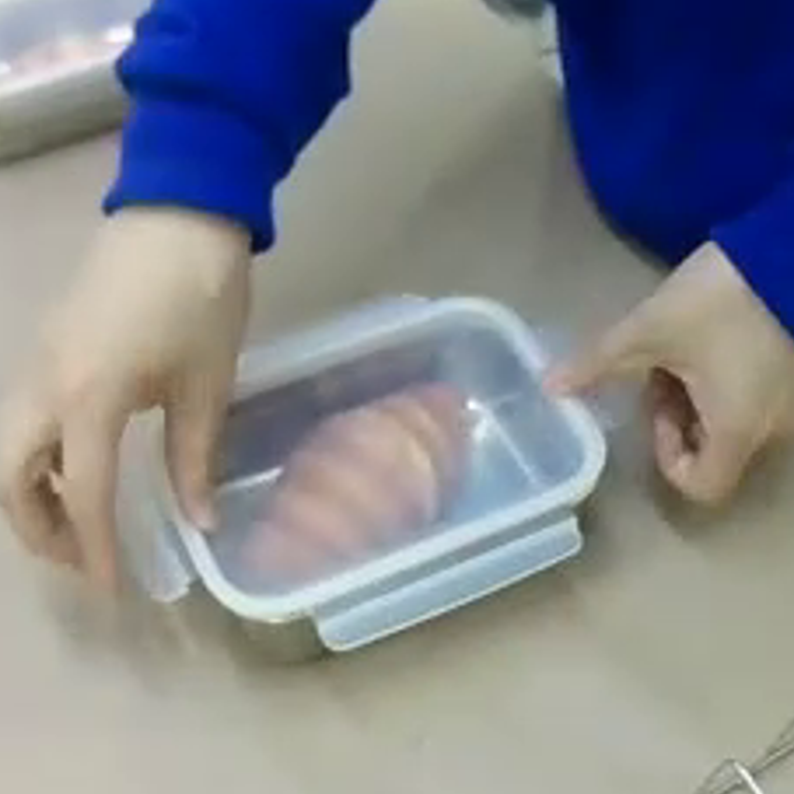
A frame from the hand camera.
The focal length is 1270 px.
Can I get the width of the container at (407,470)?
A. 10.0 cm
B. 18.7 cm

B

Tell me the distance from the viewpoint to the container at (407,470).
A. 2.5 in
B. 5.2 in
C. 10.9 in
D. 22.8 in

D

